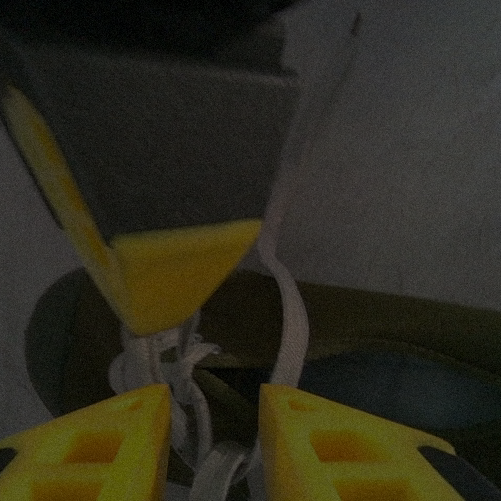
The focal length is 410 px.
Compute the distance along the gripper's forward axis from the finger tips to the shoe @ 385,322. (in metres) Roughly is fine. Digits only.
0.05
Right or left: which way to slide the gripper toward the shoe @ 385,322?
right
